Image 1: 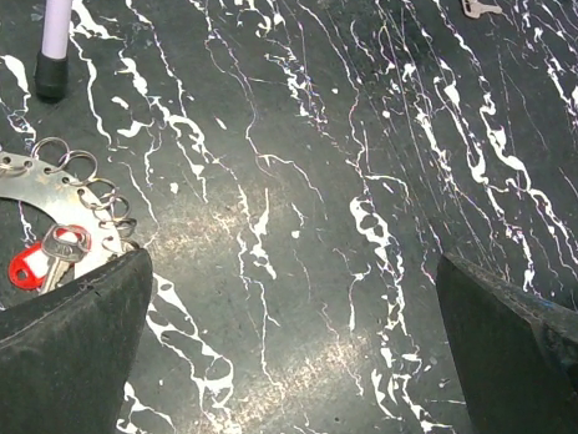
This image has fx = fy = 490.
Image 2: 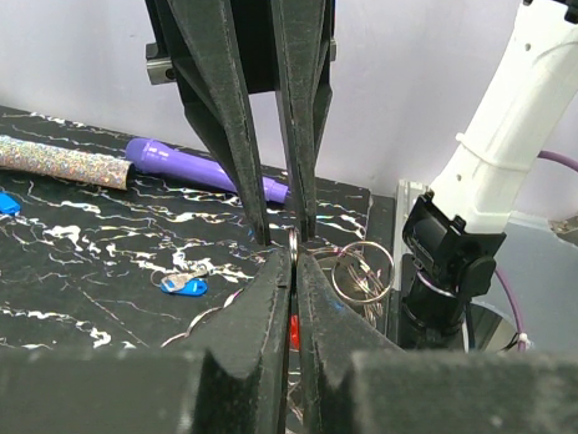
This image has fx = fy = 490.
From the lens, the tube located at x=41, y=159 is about 642 millimetres away.
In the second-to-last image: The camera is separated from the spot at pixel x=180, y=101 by 343 millimetres.
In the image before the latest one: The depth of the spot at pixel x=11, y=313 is 95 millimetres.
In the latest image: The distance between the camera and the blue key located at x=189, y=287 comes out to 532 millimetres.
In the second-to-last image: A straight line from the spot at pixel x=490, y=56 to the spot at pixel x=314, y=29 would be 190 millimetres long.
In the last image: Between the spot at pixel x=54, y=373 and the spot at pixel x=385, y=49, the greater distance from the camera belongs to the spot at pixel x=385, y=49.
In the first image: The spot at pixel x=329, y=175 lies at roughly 374 millimetres from the camera.
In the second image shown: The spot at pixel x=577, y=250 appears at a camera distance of 702 millimetres.
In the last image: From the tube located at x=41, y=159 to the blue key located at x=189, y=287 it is 287 millimetres.
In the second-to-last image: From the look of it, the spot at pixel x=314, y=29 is 401 millimetres from the camera.
